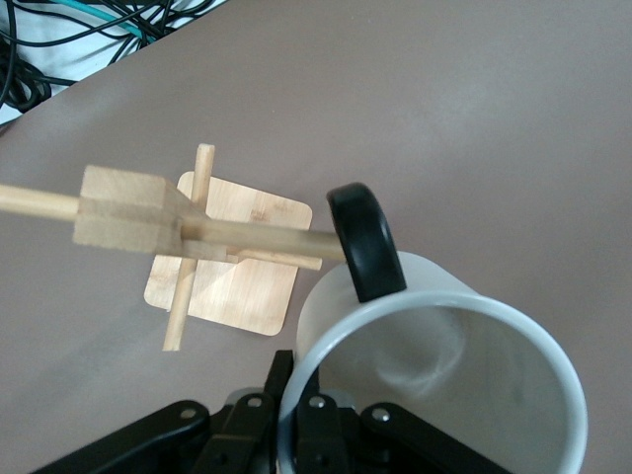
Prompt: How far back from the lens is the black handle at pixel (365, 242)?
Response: ~11.9 cm

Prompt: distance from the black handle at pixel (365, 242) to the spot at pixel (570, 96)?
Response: ~56.3 cm

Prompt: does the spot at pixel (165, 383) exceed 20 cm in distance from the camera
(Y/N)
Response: Y

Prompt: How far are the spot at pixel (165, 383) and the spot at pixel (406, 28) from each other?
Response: ~53.7 cm

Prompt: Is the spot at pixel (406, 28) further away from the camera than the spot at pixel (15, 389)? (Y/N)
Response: Y

